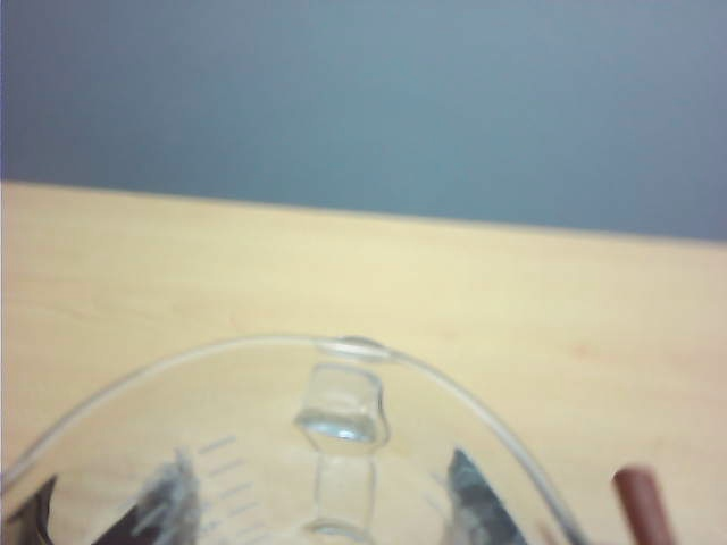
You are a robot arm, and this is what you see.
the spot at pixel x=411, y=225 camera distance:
537 mm
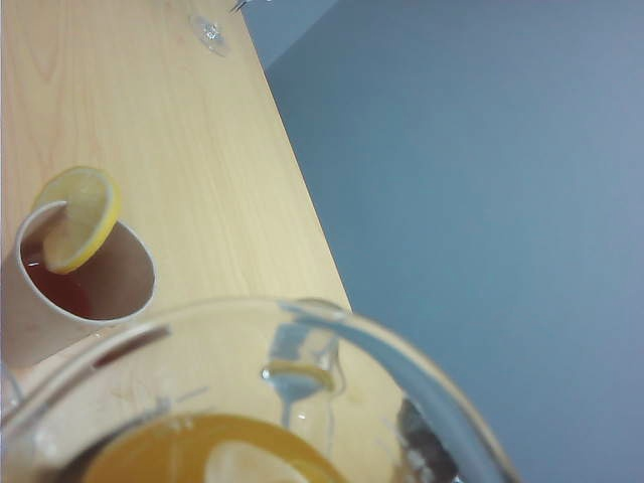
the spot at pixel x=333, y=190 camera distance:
2039 mm
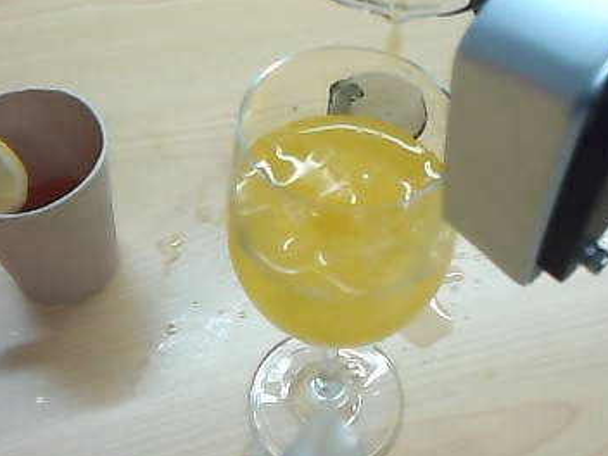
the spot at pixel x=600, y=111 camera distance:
105 mm
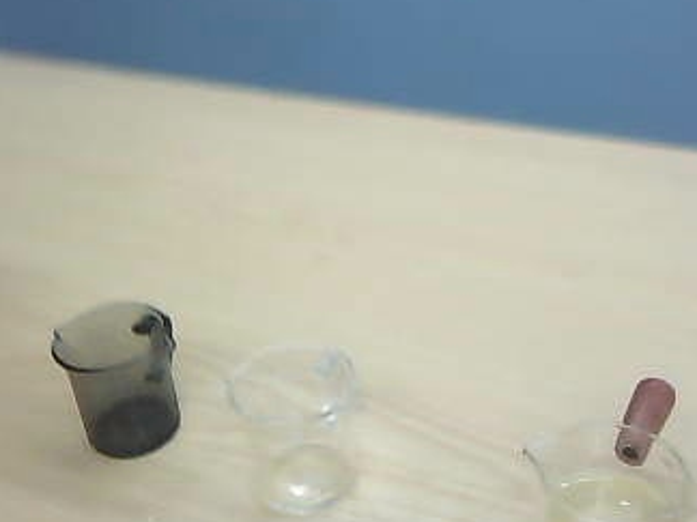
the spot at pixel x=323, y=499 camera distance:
476 mm
